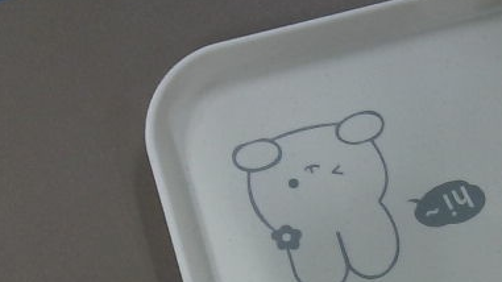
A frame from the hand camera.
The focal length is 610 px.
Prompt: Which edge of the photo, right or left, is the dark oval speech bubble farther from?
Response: Left

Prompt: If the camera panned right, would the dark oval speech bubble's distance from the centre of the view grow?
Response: No

